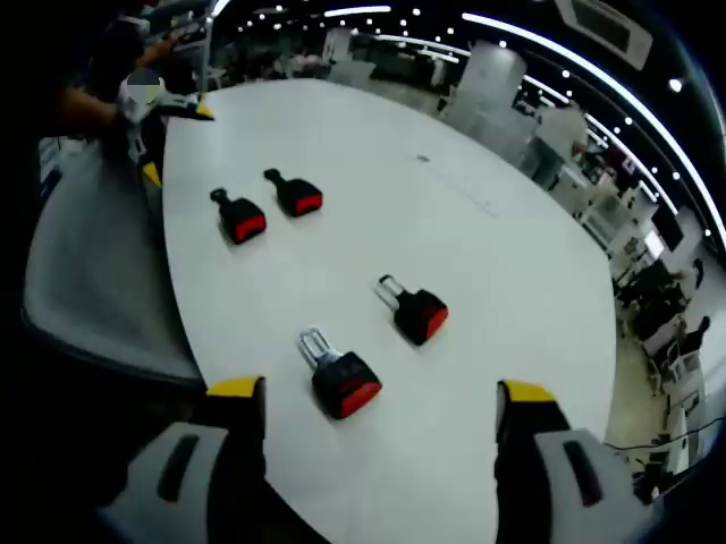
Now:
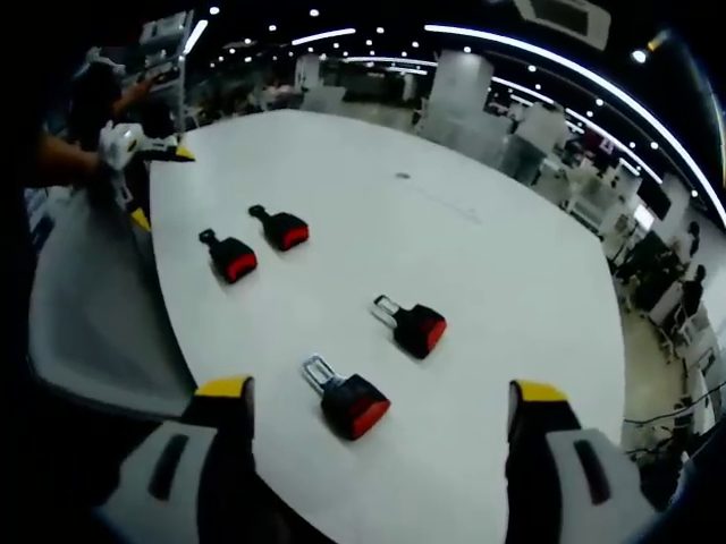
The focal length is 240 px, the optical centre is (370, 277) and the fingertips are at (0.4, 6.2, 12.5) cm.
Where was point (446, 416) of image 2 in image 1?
[437, 406]
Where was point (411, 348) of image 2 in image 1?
[409, 333]
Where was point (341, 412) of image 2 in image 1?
[332, 389]
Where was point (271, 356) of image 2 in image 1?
[269, 324]
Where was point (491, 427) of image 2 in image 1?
[480, 425]
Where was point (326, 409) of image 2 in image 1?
[316, 385]
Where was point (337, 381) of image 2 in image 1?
[332, 356]
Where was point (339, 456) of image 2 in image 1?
[327, 436]
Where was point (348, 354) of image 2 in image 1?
[347, 331]
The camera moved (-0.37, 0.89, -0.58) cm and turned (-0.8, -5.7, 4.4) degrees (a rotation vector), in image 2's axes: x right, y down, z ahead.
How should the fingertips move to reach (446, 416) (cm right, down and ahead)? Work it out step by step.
Match in image 1: (437, 406)
Lens distortion: too large to triangulate
Estimated depth ≈ 20.4 cm
Right of the camera ≈ 7.6 cm
Down from the camera ≈ 14.0 cm
Offset = (right, down, depth) − fingertips = (7.6, 14.0, 20.4) − (0.4, 6.2, 12.5) = (7.2, 7.8, 7.9) cm
Between the fingers? no
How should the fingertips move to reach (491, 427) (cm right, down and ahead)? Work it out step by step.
Match in image 1: (480, 425)
Lens distortion: too large to triangulate
Estimated depth ≈ 19.5 cm
Right of the camera ≈ 12.9 cm
Down from the camera ≈ 16.0 cm
Offset = (right, down, depth) − fingertips = (12.9, 16.0, 19.5) − (0.4, 6.2, 12.5) = (12.5, 9.8, 7.0) cm
Between the fingers? no
